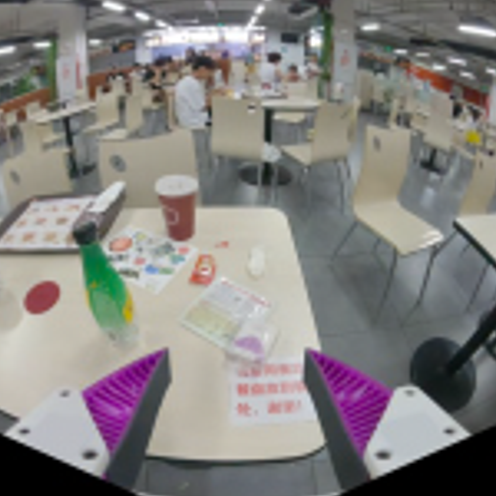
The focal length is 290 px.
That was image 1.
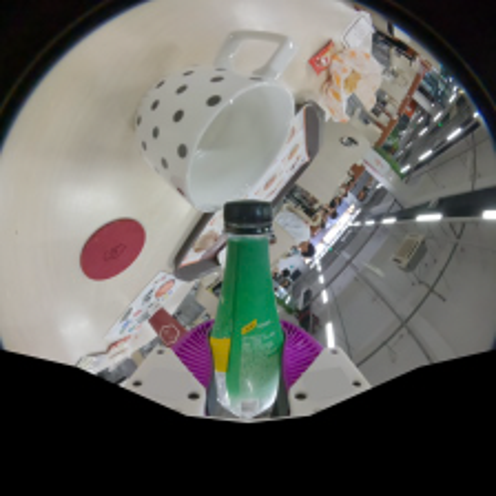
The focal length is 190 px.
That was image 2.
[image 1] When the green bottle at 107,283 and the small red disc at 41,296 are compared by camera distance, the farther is the small red disc.
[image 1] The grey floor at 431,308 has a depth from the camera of 146.4 centimetres.
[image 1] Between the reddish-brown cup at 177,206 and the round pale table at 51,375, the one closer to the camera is the round pale table.
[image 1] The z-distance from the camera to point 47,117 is 222.5 centimetres.
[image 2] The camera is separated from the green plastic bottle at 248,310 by 10.2 centimetres.
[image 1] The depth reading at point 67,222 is 65.9 centimetres.
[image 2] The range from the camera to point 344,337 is 411.6 centimetres.
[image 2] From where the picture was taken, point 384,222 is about 509.2 centimetres away.
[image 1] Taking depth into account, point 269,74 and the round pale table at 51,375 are 432.6 centimetres apart.
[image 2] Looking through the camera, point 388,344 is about 271.6 centimetres away.
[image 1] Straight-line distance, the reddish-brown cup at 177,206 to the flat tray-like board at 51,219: 42.1 centimetres.
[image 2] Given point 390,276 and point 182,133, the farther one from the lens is point 390,276.
